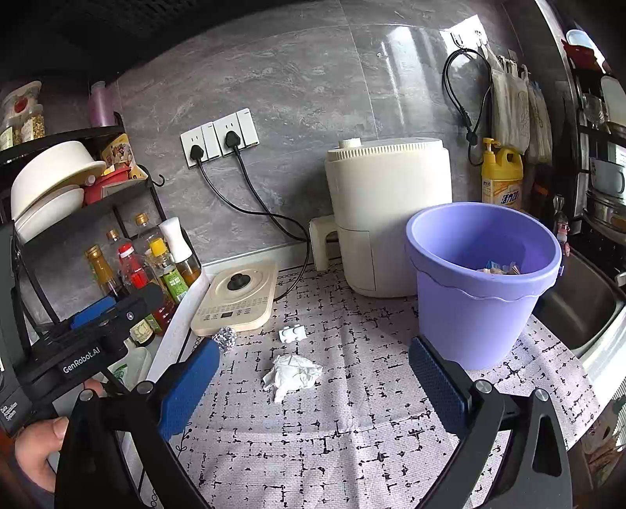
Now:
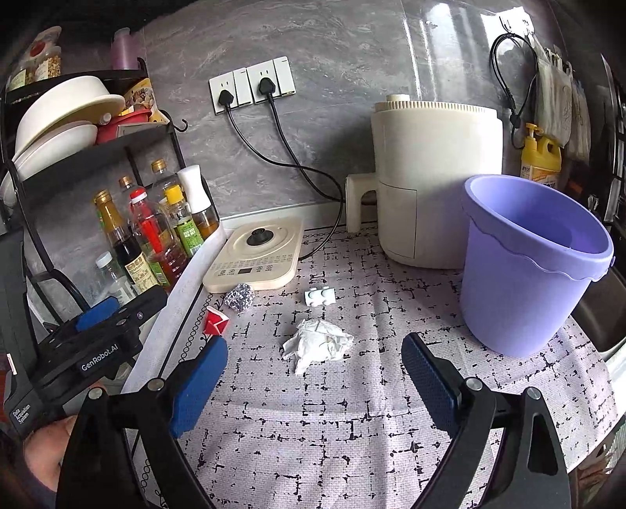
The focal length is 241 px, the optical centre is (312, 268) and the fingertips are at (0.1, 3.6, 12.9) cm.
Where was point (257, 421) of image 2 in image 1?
[246, 443]
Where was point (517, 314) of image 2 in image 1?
[467, 335]
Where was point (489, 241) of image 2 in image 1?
[425, 277]
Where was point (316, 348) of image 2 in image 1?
[290, 379]
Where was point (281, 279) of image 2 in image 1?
[258, 320]
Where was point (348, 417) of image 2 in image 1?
[321, 435]
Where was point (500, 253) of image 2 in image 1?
[437, 287]
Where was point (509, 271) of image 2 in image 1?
[449, 300]
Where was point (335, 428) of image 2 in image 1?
[310, 445]
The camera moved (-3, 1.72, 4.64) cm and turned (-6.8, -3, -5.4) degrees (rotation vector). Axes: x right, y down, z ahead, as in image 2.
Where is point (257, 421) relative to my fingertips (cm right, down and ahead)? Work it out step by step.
Match in image 1: (246, 443)
Lens distortion: too large to triangulate
Depth by eye ≈ 21.5 cm
Right of the camera ≈ -5.9 cm
Down from the camera ≈ 16.4 cm
Offset = (right, down, depth) - fingertips = (-5.9, 16.4, 21.5) - (0.1, 3.6, 12.9) = (-6.0, 12.8, 8.6) cm
Between the fingers? no
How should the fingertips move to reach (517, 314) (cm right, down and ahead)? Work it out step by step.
Match in image 1: (467, 335)
Lens distortion: too large to triangulate
Depth by eye ≈ 16.4 cm
Right of the camera ≈ 19.5 cm
Down from the camera ≈ 4.3 cm
Offset = (right, down, depth) - fingertips = (19.5, 4.3, 16.4) - (0.1, 3.6, 12.9) = (19.4, 0.7, 3.5) cm
Between the fingers? no
